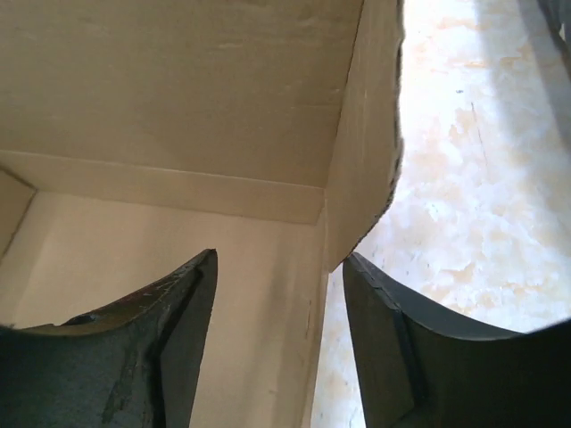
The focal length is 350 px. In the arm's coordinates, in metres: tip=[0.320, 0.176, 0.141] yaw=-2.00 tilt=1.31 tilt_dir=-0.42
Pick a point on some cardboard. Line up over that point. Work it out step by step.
Cardboard: pixel (173, 129)
Going straight down, the gripper lands at: (285, 314)
Gap right in the image ≈ -0.058 m
Gap up in the image ≈ 0.078 m
Image right, in the arm's axes = (cos(yaw), sin(yaw)) = (cos(-2.00), sin(-2.00)) = (-0.416, -0.909)
Image up, in the arm's axes = (-sin(yaw), cos(yaw)) = (0.909, -0.416)
Move = gap right * image right + gap up * image up = -0.058 * (-0.416, -0.909) + 0.078 * (0.909, -0.416) = (0.095, 0.020) m
New position = tip + move = (0.320, 0.176) + (0.095, 0.020) = (0.415, 0.196) m
Length of the move = sqrt(0.095^2 + 0.020^2) = 0.097 m
Lined up before the move (within 0.02 m)? 0.097 >= 0.02, so no
